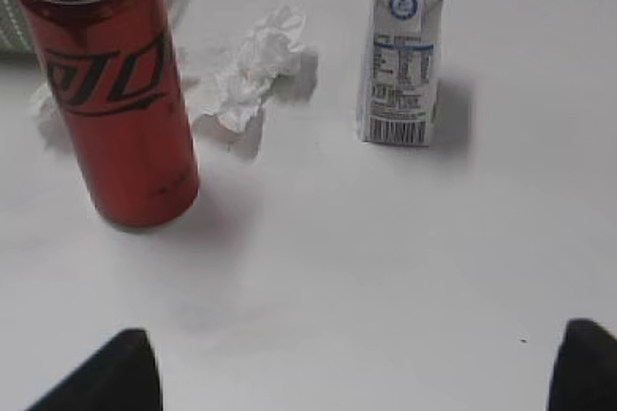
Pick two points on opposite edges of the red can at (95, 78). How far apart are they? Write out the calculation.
Real span ≈ 5.3 cm
Edges: (52, 93), (173, 51)
Span in the image = sqrt((173 - 52)^2 + (93 - 51)^2) = 128 px
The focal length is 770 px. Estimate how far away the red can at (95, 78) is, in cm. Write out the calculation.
Distance from the camera = focal length * real span / span in the image = 770 * 5.3 / 128 = 31.9 cm
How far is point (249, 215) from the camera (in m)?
0.40
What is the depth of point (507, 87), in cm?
47.8
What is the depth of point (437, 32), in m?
0.38
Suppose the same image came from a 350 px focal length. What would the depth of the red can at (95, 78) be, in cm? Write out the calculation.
Distance from the camera = focal length * real span / span in the image = 350 * 5.3 / 128 = 14.5 cm
